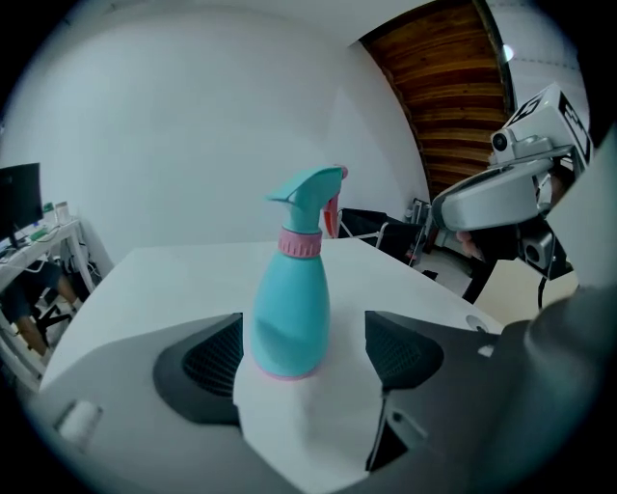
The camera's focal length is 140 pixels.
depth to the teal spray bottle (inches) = 4
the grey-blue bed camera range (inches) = Not found.
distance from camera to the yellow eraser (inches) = Yellow eraser not visible.
